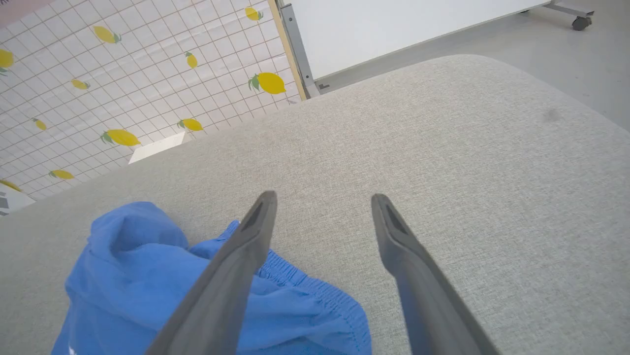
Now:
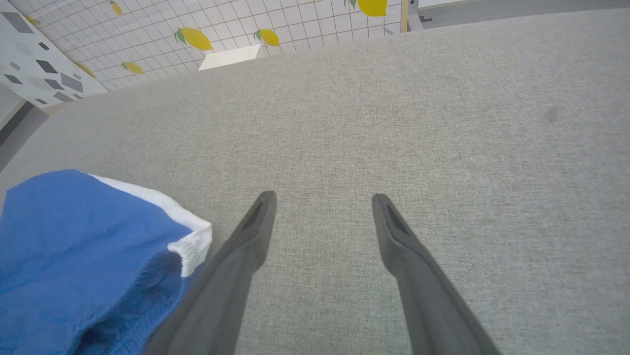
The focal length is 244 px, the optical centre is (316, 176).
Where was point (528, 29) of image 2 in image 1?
[346, 95]
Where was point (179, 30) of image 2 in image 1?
[105, 133]
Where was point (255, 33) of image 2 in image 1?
[178, 123]
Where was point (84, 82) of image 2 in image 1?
[10, 197]
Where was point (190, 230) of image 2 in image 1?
hidden
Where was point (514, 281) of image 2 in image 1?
[325, 263]
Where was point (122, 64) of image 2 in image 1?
[50, 173]
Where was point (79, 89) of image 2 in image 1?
[5, 206]
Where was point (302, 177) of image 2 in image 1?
[193, 233]
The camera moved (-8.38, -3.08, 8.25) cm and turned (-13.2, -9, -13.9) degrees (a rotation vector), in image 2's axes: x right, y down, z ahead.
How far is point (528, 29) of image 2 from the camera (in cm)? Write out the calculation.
Same point in image 1: (346, 95)
Lens distortion: too large to triangulate
Estimated depth ≈ 24.9 cm
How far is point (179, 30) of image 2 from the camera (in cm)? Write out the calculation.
Same point in image 1: (105, 133)
Lens distortion: too large to triangulate
Estimated depth ≈ 79.8 cm
